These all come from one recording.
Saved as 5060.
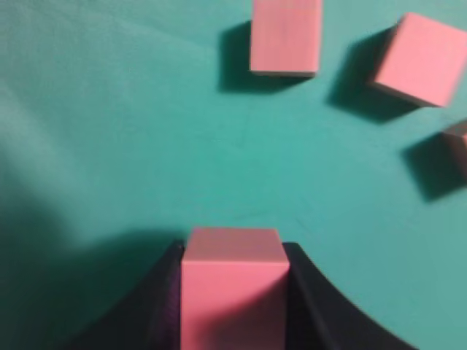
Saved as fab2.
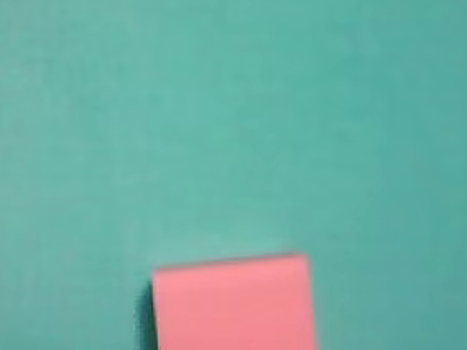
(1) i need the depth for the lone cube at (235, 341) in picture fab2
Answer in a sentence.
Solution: The scene depth at the lone cube at (235, 341) in picture fab2 is 14.8 centimeters.
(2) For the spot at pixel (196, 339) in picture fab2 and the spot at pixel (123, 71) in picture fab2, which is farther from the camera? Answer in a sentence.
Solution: Out of the spot at pixel (196, 339) in picture fab2 and the spot at pixel (123, 71) in picture fab2, the one further from the camera is the spot at pixel (123, 71) in picture fab2.
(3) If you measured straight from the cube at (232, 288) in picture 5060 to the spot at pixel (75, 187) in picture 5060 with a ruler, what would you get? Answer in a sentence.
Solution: Between the cube at (232, 288) in picture 5060 and the spot at pixel (75, 187) in picture 5060, the distance is 16.0 centimeters.
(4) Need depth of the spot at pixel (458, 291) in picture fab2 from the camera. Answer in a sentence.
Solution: As far as I can tell, the spot at pixel (458, 291) in picture fab2 is 17.9 centimeters from the camera.
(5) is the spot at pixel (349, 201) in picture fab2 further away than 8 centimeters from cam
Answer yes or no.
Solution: yes
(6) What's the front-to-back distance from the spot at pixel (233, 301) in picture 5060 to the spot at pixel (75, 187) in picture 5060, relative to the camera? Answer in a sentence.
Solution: The depth of the spot at pixel (75, 187) in picture 5060 exceeds that of the spot at pixel (233, 301) in picture 5060 by 12.5 centimeters.
